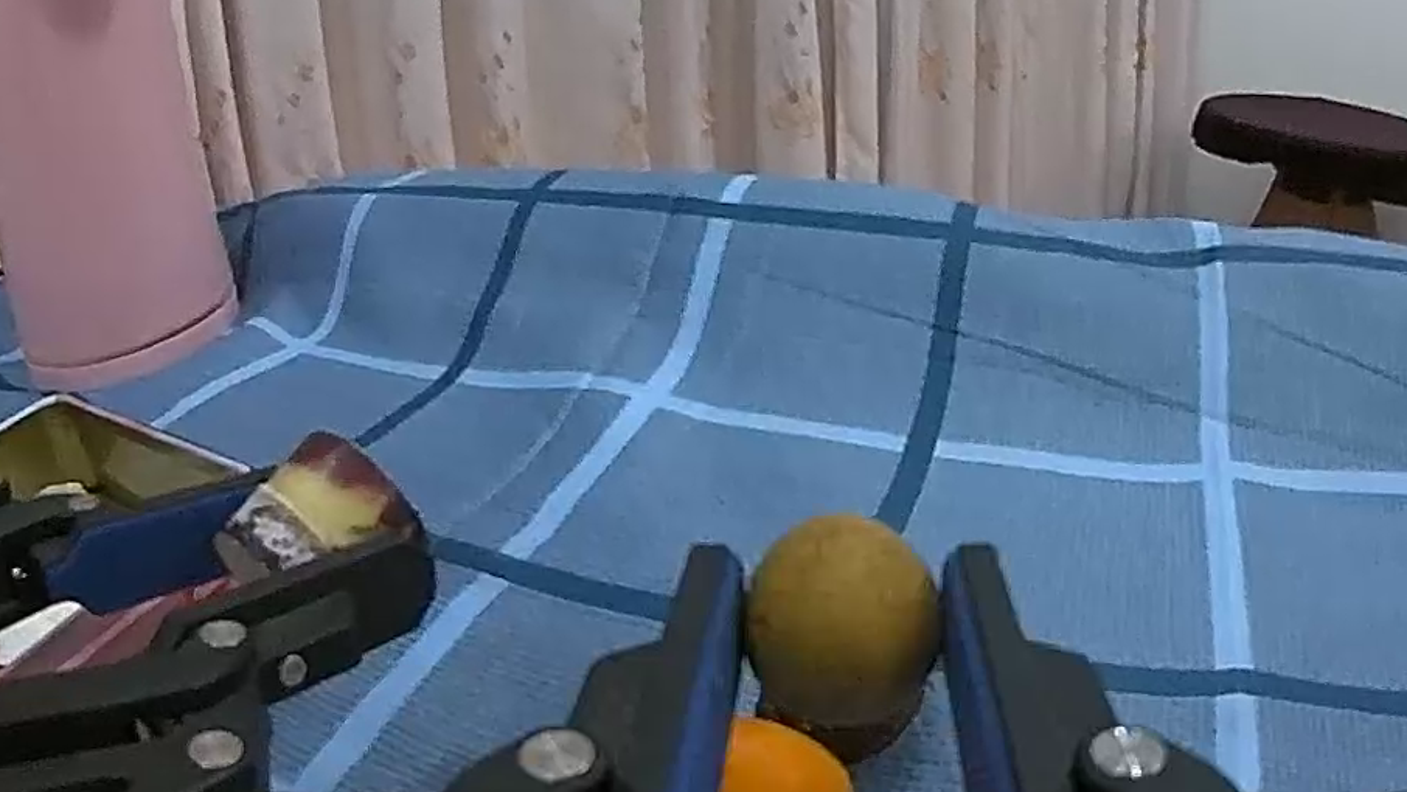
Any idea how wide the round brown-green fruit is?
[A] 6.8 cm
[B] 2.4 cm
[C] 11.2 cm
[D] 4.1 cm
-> B
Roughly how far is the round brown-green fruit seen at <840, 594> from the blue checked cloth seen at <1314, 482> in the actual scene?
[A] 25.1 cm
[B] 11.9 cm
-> A
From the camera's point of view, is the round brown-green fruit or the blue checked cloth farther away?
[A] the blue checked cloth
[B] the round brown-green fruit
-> A
